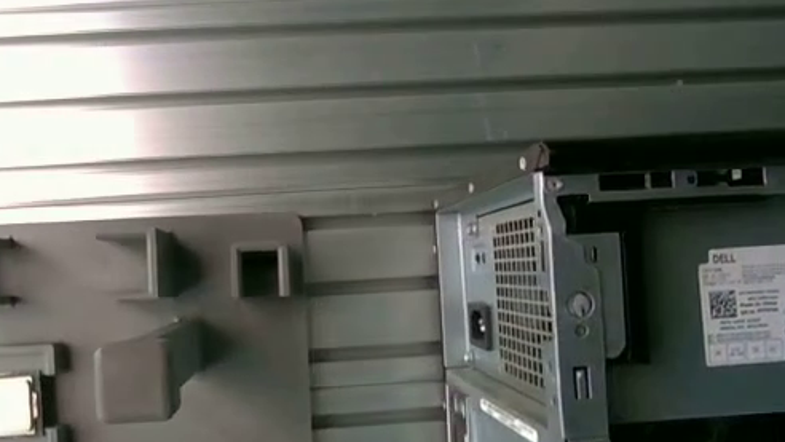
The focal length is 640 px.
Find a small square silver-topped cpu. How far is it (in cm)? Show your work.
Position in the image: (5, 398)
Edges: (7, 377), (7, 436)
Apparent size = 436 − 377 = 59 px
Physical size ≈ 3.3 cm
Distance from the camera = focal length × physical size / apparent size = 640 × 3.3 / 59 = 35.8 cm
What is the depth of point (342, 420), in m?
0.38
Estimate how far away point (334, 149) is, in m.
0.39
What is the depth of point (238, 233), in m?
0.38
